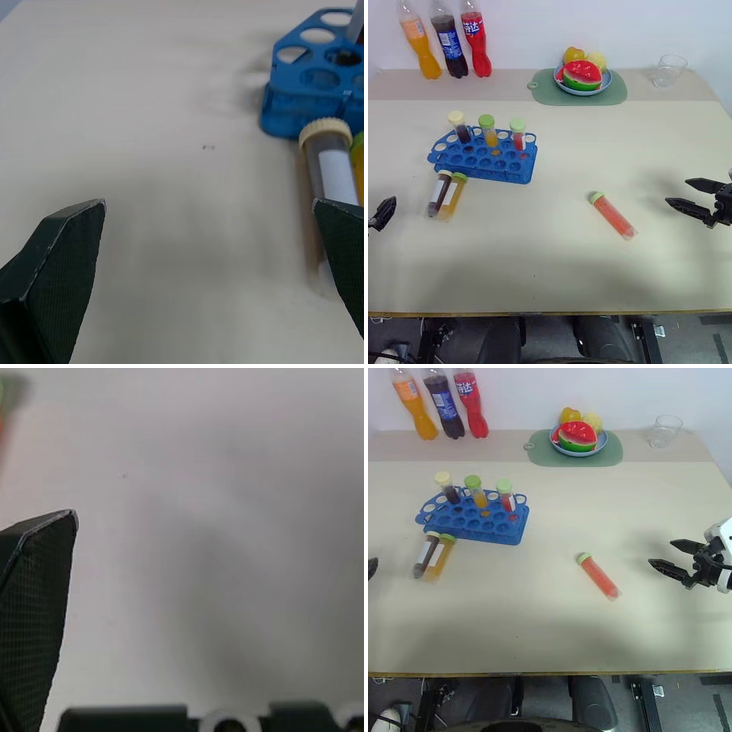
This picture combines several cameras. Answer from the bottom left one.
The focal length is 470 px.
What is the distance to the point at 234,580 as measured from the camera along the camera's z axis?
156 millimetres

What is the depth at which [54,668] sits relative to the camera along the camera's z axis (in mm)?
86

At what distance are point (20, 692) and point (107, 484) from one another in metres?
0.12

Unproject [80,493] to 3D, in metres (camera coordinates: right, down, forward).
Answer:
(-0.038, -0.021, 0.178)

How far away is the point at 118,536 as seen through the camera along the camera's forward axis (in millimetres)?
167

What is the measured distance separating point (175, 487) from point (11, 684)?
0.12 meters

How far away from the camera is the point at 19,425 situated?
197 millimetres

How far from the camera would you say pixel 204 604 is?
0.15m

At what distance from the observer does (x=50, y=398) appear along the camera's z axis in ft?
0.66

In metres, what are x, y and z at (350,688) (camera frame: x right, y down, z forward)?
(0.046, 0.038, 0.130)

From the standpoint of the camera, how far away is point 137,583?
157mm

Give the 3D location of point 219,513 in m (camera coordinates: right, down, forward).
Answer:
(0.014, -0.013, 0.168)

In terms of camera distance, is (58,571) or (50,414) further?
(50,414)

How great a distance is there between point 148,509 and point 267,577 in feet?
0.16

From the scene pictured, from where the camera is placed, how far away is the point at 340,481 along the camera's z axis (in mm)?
166

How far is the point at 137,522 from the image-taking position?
169 millimetres

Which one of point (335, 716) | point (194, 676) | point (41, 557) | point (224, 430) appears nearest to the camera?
point (335, 716)

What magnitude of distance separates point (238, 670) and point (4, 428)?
0.14 m

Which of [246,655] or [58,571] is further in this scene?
[246,655]

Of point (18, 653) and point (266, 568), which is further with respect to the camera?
point (266, 568)

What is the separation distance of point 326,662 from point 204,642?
3.6cm

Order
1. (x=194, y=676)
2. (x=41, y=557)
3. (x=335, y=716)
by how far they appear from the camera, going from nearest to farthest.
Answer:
(x=335, y=716)
(x=41, y=557)
(x=194, y=676)
